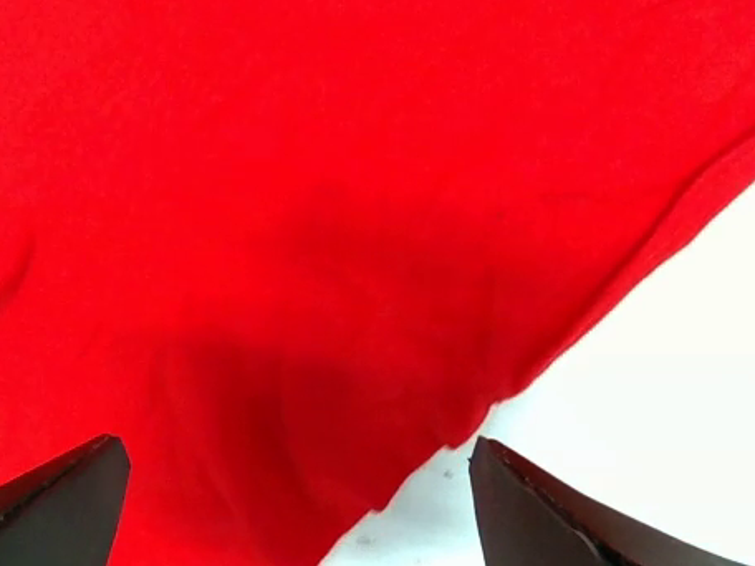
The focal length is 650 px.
> Distance of the red cloth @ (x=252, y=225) from the gripper fingertips in inches? Answer in a sentence.
Distance is 3.4 in.
